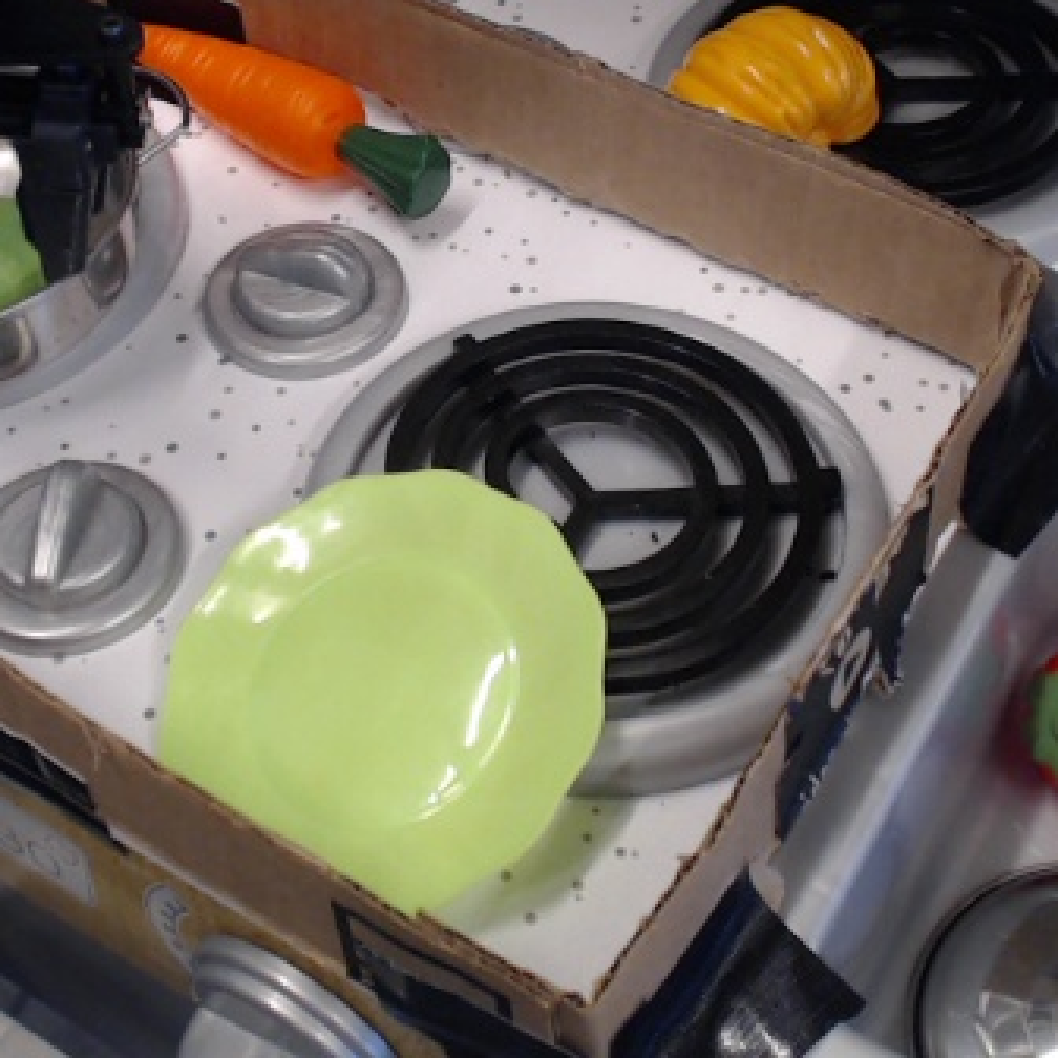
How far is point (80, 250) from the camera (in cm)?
42.2
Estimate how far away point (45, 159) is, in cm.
39.8
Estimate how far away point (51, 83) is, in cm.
39.5
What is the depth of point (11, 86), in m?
0.405
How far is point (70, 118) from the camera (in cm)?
39.4
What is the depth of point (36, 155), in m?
0.397
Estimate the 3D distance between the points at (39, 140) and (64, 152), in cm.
0.6
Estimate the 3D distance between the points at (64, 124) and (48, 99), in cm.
0.8
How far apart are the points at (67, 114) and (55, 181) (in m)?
0.016
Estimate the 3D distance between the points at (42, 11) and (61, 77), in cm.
1.4
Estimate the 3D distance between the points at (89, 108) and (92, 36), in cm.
1.8
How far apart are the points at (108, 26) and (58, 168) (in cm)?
3.2
